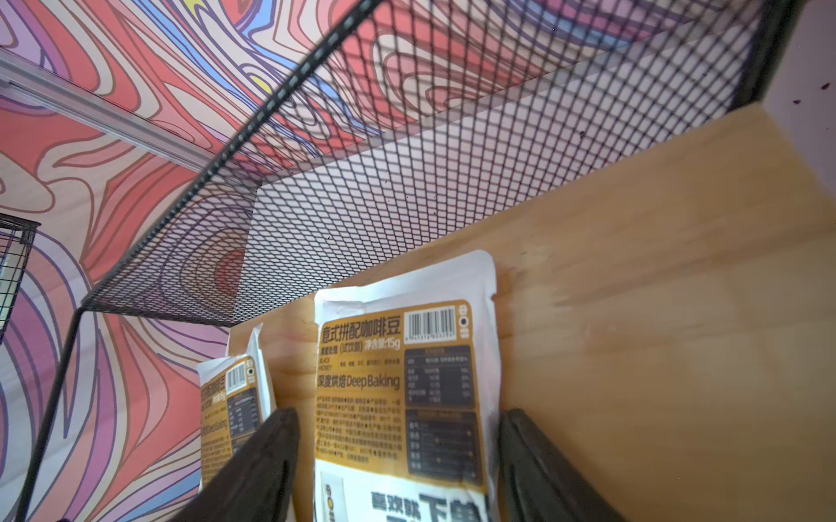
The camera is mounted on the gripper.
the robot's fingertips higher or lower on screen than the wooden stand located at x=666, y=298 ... lower
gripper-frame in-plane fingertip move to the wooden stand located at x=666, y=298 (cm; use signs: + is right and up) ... 7.5, 4.1
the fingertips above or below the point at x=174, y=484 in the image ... above
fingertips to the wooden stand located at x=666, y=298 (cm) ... 8.6
